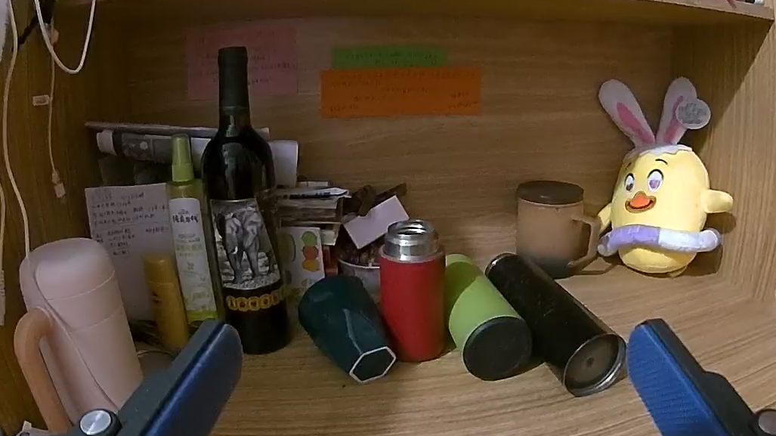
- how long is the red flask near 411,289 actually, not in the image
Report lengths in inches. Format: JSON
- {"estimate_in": 5.4}
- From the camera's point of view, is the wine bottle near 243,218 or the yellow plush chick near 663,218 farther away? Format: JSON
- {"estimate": "yellow plush chick"}
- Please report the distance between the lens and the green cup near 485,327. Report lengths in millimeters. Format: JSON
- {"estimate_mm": 379}
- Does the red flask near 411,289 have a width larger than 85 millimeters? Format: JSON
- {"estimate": false}
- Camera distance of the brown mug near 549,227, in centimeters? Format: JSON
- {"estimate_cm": 58.1}
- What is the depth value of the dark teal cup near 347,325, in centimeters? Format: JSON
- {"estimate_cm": 39.6}
